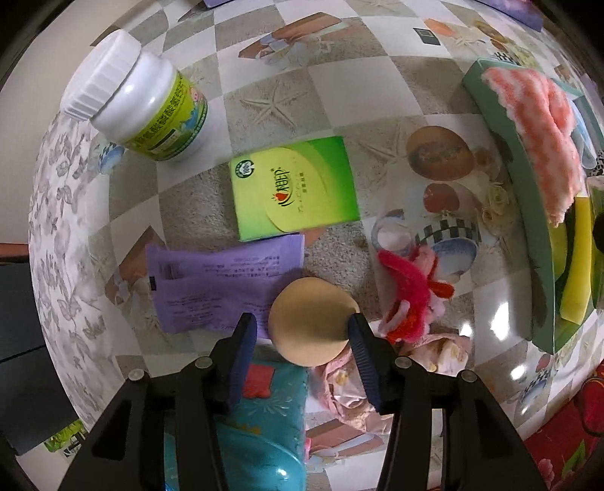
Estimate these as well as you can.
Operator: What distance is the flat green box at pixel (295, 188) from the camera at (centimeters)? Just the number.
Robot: 11
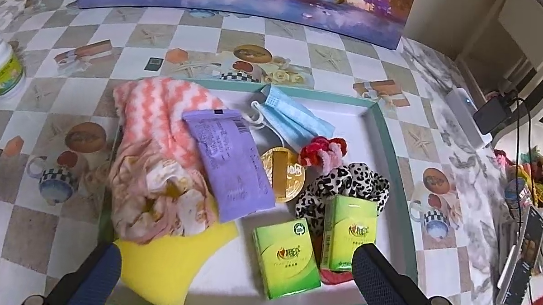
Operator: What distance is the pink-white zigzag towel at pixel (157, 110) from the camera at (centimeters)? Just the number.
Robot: 25
